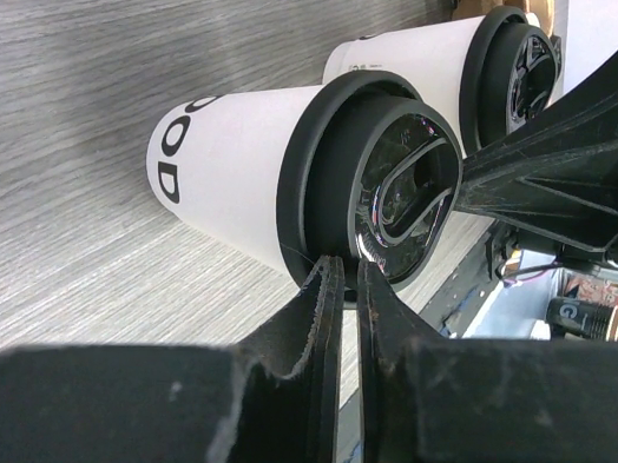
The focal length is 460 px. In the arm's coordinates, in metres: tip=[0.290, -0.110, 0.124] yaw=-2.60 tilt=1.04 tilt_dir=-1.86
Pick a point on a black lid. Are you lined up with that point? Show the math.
Black lid: pixel (376, 153)
Where the gripper would land if lowered straight down: (187, 218)
Error right in the picture ≈ 0.012 m
Error up in the picture ≈ 0.035 m
Picture right, in the arm's axes = (cos(yaw), sin(yaw)) = (cos(-2.60), sin(-2.60)) = (-0.857, -0.516)
Picture up, in the arm's axes = (-sin(yaw), cos(yaw)) = (0.516, -0.857)
Move = error right × picture right + error up × picture up = 0.012 × (-0.857, -0.516) + 0.035 × (0.516, -0.857) = (0.008, -0.036) m
New position = tip + move = (0.290, -0.110) + (0.008, -0.036) = (0.298, -0.146) m
Distance to move = √(0.008² + (-0.036)²) = 0.037 m
Lined up (within 0.02 m)? 0.037 ≥ 0.02, so no
